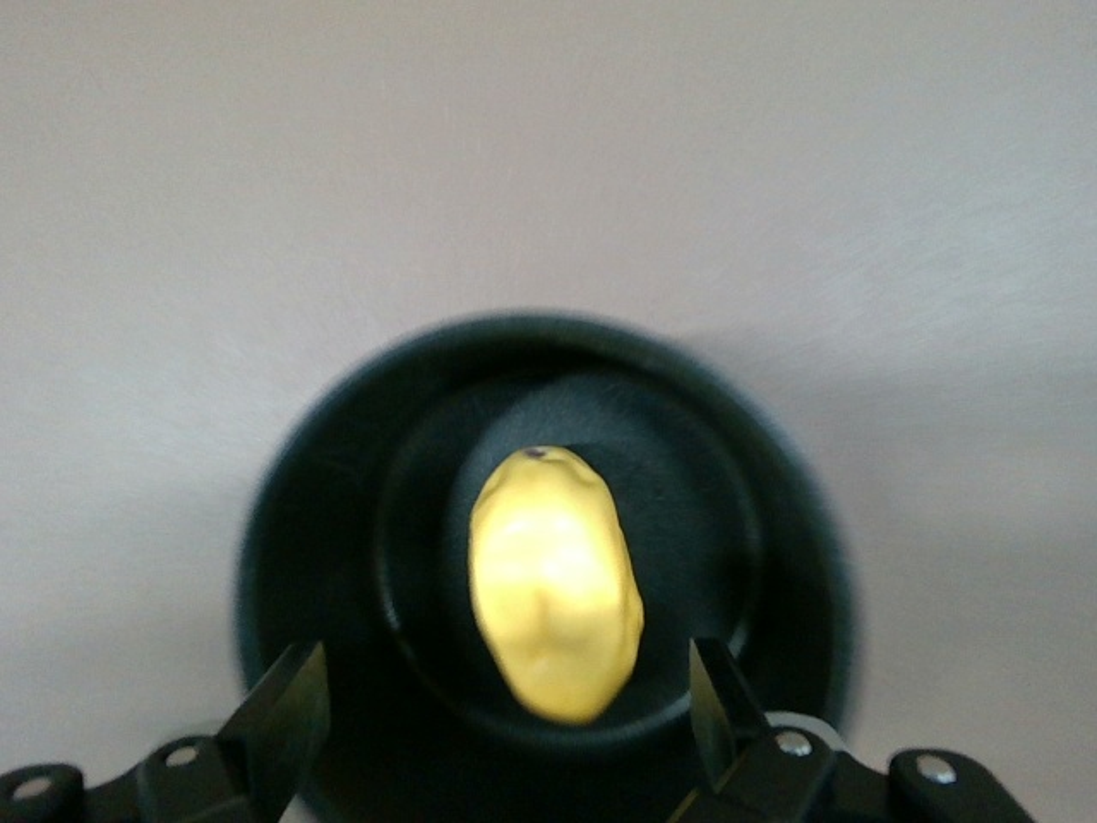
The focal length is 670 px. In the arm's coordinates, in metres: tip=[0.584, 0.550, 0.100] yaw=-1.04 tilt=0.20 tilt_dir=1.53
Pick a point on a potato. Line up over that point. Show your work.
Potato: at (552, 583)
Going straight down, the gripper lands at: (534, 613)
Offset right in the picture ≈ 0.006 m
Offset up in the picture ≈ 0.009 m
Picture right, in the arm's axes = (cos(yaw), sin(yaw)) = (cos(-1.04), sin(-1.04)) = (0.506, -0.862)
Picture up, in the arm's axes = (-sin(yaw), cos(yaw)) = (0.862, 0.506)
Move = offset right × picture right + offset up × picture up = 0.006 × (0.506, -0.862) + 0.009 × (0.862, 0.506) = (0.011, -0.001) m
Target = tip + move = (0.584, 0.550) + (0.011, -0.001) = (0.595, 0.549) m
Distance to move = √(0.011² + (-0.001)²) = 0.011 m
Lined up to begin with (within 0.02 m)? 0.011 < 0.02, so yes
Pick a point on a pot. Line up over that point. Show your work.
Pot: at (309, 515)
Going straight down, the gripper lands at: (534, 613)
Offset right in the picture ≈ -0.071 m
Offset up in the picture ≈ 0.029 m
Picture right, in the arm's axes = (cos(yaw), sin(yaw)) = (cos(-1.04), sin(-1.04)) = (0.506, -0.862)
Picture up, in the arm's axes = (-sin(yaw), cos(yaw)) = (0.862, 0.506)
Move = offset right × picture right + offset up × picture up = -0.071 × (0.506, -0.862) + 0.029 × (0.862, 0.506) = (-0.011, 0.076) m
Target = tip + move = (0.584, 0.550) + (-0.011, 0.076) = (0.573, 0.626) m
Distance to move = √((-0.011)² + 0.076²) = 0.077 m
Lined up to begin with (within 0.02 m)? 0.077 ≥ 0.02, so no
